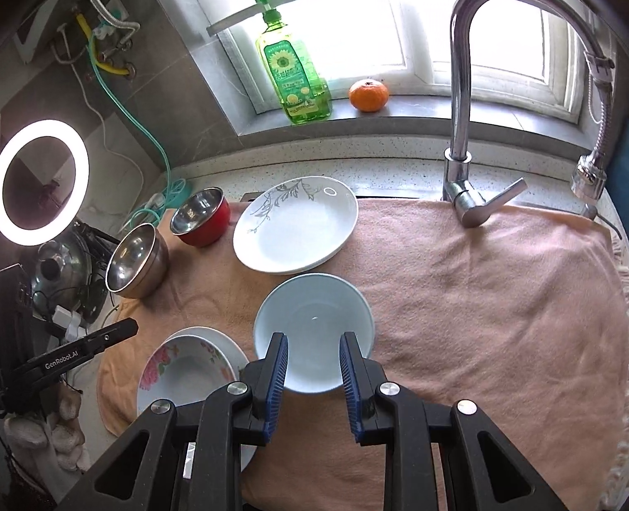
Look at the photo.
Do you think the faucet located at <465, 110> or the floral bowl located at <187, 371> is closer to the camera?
faucet
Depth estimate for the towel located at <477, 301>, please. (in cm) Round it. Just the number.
24
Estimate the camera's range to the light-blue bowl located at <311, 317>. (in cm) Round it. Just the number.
25
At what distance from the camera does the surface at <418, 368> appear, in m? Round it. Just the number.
0.22
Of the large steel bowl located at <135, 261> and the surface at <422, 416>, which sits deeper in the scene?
large steel bowl located at <135, 261>
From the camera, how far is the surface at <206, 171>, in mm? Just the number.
632
